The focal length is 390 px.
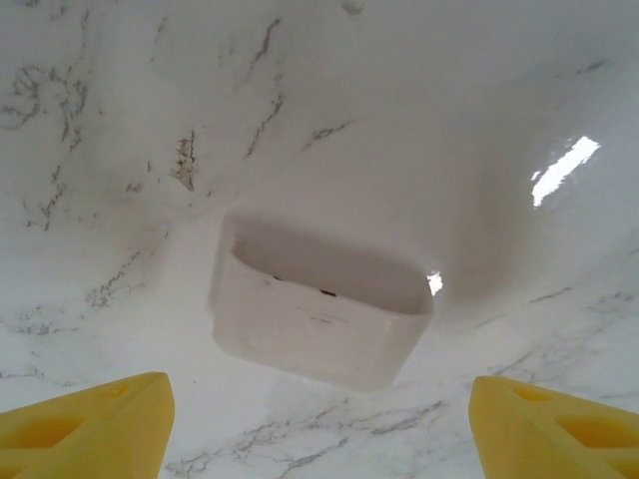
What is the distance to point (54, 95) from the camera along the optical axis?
0.088m

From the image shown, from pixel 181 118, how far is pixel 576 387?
0.132m

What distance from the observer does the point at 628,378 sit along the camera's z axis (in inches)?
4.40

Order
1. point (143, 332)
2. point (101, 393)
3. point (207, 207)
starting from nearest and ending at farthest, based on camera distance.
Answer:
point (101, 393), point (207, 207), point (143, 332)

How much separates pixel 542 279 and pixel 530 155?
0.034m

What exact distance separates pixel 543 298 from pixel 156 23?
0.110m

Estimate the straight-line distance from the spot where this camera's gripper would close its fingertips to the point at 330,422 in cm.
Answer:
5.4

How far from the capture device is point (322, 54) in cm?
7.7

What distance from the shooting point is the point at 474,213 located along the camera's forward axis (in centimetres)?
9.1

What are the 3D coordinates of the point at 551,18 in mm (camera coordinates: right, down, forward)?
(41, -40, 69)

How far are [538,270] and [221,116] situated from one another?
8.4 centimetres

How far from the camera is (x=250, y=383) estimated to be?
0.133 meters

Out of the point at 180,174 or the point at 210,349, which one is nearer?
the point at 180,174

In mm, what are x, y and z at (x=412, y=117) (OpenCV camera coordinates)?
(19, -26, 81)

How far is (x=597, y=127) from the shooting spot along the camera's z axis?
7.8cm

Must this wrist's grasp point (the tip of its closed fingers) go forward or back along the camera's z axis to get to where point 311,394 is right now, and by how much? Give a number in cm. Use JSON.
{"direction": "forward", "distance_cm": 3.9}

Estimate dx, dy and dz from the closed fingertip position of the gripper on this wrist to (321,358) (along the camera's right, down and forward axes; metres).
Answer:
(0.000, -0.002, 0.023)

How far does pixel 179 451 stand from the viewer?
16.2cm

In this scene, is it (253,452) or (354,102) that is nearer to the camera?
(354,102)

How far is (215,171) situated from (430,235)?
0.054 meters

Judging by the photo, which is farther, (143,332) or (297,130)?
(143,332)

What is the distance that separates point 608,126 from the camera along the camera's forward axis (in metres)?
0.078

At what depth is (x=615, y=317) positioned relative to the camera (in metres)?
0.101

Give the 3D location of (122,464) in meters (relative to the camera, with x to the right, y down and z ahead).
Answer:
(-0.037, 0.041, 0.072)

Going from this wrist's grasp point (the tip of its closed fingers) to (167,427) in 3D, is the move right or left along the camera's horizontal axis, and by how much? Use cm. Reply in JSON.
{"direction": "left", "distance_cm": 3.6}

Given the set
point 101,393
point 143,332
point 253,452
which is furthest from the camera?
point 253,452
